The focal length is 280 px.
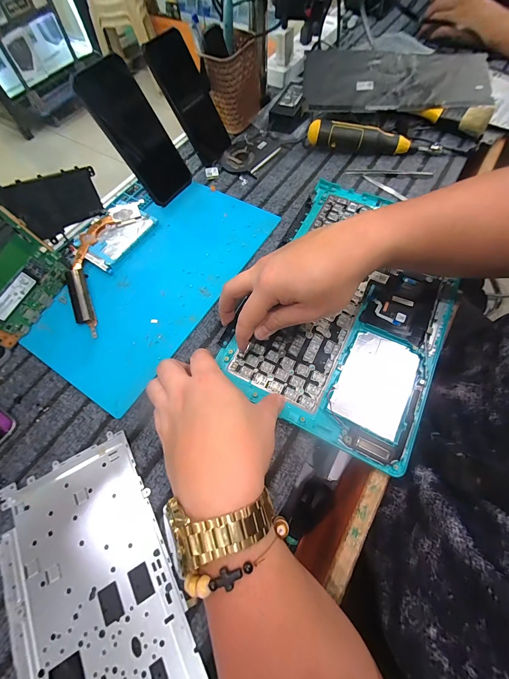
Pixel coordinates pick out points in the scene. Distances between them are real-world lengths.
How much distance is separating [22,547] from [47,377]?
0.166 meters

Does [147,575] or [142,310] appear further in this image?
[142,310]

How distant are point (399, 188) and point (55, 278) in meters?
0.516

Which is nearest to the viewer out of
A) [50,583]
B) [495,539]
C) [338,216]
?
[495,539]

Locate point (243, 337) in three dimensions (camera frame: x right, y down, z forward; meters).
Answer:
(-0.011, -0.003, 0.291)

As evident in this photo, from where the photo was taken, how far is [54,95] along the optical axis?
77.19 inches

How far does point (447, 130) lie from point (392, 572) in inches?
25.50

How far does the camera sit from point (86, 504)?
0.269 metres

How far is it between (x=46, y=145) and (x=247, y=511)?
284.8 centimetres

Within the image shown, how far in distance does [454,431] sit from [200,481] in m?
0.243

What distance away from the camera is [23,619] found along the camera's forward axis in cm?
23.2

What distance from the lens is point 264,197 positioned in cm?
44.3

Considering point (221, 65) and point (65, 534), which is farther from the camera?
point (221, 65)

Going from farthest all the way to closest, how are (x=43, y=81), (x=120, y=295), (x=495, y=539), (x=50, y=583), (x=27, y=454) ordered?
(x=43, y=81) → (x=120, y=295) → (x=27, y=454) → (x=50, y=583) → (x=495, y=539)

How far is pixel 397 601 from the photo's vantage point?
0.224 metres

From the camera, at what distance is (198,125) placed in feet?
1.484

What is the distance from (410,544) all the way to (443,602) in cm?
5.3

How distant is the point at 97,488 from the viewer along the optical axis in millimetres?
274

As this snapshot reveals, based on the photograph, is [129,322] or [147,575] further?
[129,322]

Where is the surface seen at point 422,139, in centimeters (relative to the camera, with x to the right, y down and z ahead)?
(28.1, -33.4, 46.5)

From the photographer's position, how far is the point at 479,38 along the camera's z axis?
1.830 ft

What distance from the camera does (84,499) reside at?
27.0cm

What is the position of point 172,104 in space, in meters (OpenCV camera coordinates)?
(-0.124, -0.359, 0.426)
